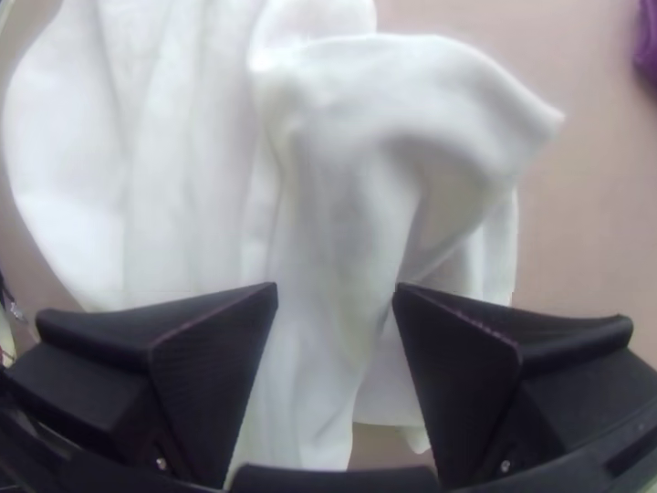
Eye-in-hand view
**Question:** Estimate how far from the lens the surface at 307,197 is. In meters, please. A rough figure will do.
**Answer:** 0.12m

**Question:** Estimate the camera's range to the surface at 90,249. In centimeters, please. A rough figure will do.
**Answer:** 16cm

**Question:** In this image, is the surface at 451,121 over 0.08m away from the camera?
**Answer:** yes

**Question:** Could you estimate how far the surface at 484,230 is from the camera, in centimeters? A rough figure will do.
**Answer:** 12cm

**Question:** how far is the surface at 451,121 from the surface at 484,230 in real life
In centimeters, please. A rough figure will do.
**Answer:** 5cm

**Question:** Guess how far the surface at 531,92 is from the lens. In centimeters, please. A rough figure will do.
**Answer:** 11cm

